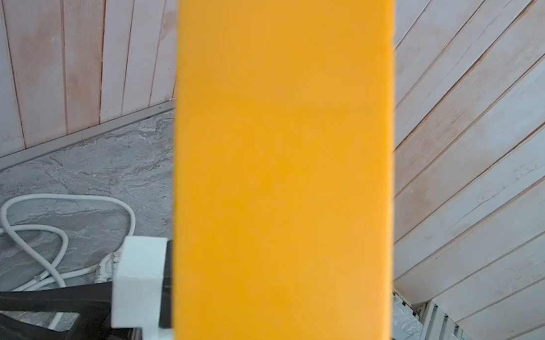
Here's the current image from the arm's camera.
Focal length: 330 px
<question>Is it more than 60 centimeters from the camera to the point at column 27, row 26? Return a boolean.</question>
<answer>False</answer>
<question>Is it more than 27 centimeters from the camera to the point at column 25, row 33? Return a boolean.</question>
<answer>True</answer>
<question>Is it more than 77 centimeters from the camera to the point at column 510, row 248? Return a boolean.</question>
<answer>False</answer>
